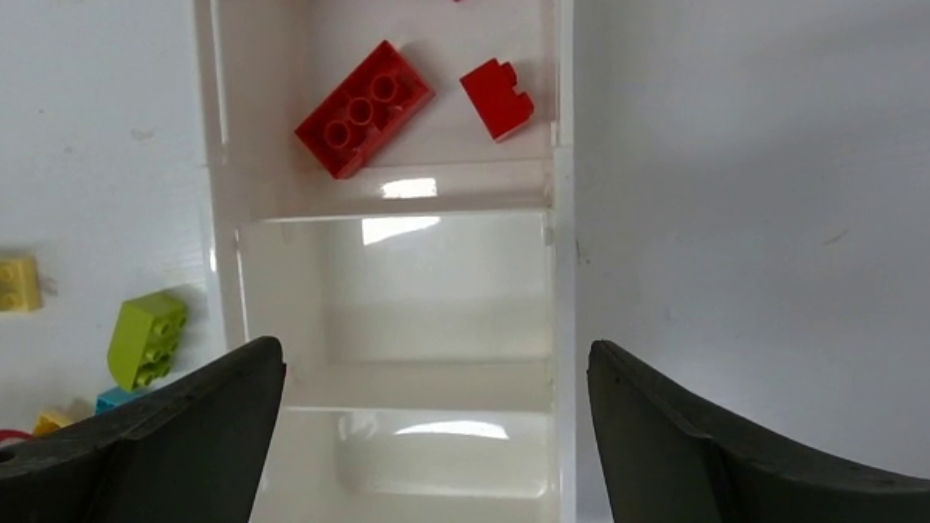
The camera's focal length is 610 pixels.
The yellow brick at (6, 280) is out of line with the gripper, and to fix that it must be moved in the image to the right.
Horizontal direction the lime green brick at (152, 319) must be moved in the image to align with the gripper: right.
